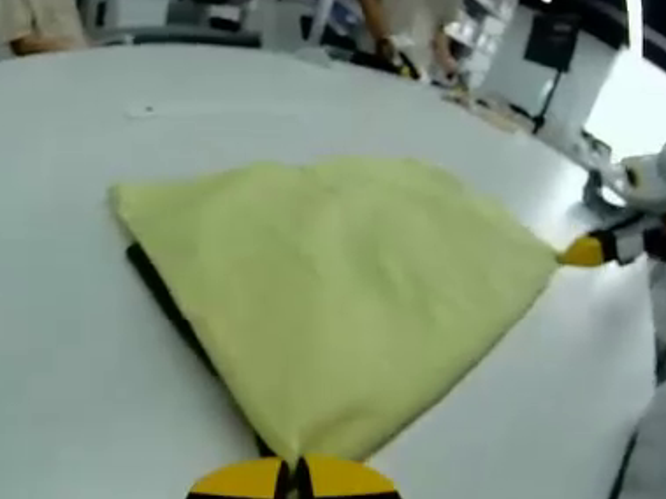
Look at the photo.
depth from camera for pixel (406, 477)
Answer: ~5.6 in
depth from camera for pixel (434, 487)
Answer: ~5.5 in
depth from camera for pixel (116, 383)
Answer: ~5.2 in
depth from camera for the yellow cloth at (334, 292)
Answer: ~8.1 in
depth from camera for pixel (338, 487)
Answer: ~3.3 in
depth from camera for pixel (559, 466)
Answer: ~6.5 in
